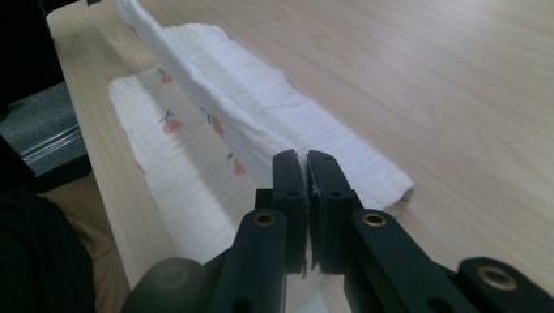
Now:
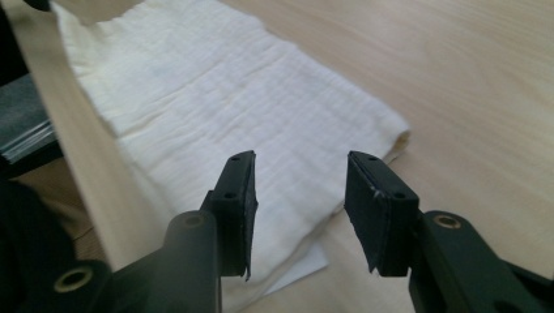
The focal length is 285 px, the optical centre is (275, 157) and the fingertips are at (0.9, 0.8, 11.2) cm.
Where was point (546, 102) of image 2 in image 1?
[538, 174]
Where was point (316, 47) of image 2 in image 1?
[332, 101]
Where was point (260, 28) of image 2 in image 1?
[282, 78]
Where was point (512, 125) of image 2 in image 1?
[506, 194]
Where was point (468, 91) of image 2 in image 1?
[467, 157]
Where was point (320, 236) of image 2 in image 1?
[322, 284]
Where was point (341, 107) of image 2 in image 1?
[352, 160]
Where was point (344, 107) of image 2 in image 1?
[354, 160]
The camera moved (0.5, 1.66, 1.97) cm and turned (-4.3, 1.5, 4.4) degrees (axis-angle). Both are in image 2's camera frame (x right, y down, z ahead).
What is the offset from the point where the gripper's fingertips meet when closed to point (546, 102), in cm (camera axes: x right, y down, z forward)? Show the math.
In image 1: (538, 174)
Lens distortion: small
With the camera's turn undone = (538, 174) rotated by (4.3, -1.5, -4.4) degrees = (524, 133)
Disparity in y = 133 − 102 = 31 px
Pixels from centre = 133 − 157 = -24 px
Depth = (focal length × move down − pixels from centre × move ahead) ÷ disparity = (285 × 1.66 − (-24) × 1.97) ÷ 31 = (473.1 − (-47.28)) ÷ 31 = 520.38 ÷ 31 = 16.8 cm
Right of the camera ≈ 16.2 cm
Down from the camera ≈ -3.3 cm
From the fingertips = (right, down, depth) − fingertips = (16.2, -3.3, 16.8) − (0.9, 0.8, 11.2) = (15.3, -4.1, 5.6) cm
Between the fingers? no
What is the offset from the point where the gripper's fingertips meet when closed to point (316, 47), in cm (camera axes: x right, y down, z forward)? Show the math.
In image 1: (332, 101)
Lens distortion: small
With the camera's turn undone = (332, 101) rotated by (4.3, -1.5, -4.4) degrees = (320, 75)
Disparity in y = 75 − 47 = 28 px
Pixels from centre = 75 − 157 = -82 px
Depth = (focal length × move down − pixels from centre × move ahead) ÷ disparity = (285 × 1.66 − (-82) × 1.97) ÷ 28 = (473.1 − (-161.54)) ÷ 28 = 634.64 ÷ 28 = 22.7 cm
Right of the camera = (x − centre x) × depth ÷ focal length = (316 − 275) × 22.7 ÷ 285 = 3.3 cm
Down from the camera = (y − centre y) × depth ÷ focal length = (47 − 157) × 22.7 ÷ 285 = -8.8 cm
From the fingertips = (right, down, depth) − fingertips = (3.3, -8.8, 22.7) − (0.9, 0.8, 11.2) = (2.4, -9.6, 11.5) cm
Between the fingers? no
